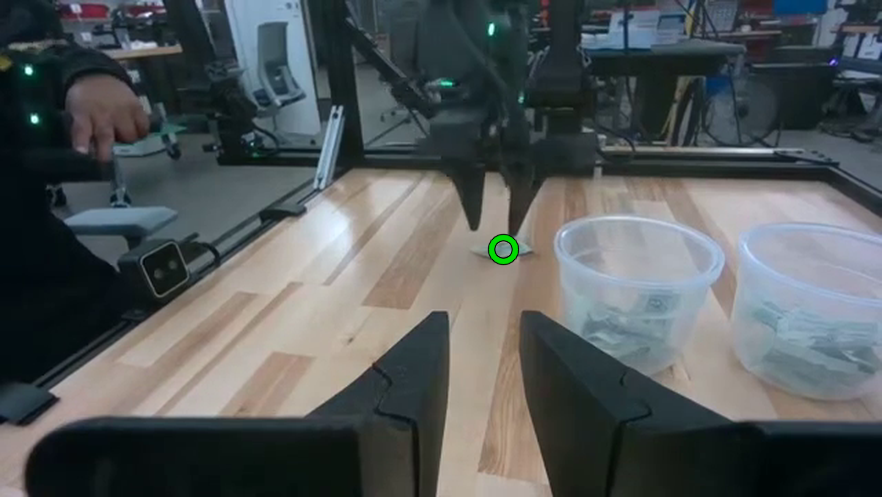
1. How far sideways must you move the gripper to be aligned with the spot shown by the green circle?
0.055 meters right
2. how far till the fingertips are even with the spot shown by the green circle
about 0.361 meters
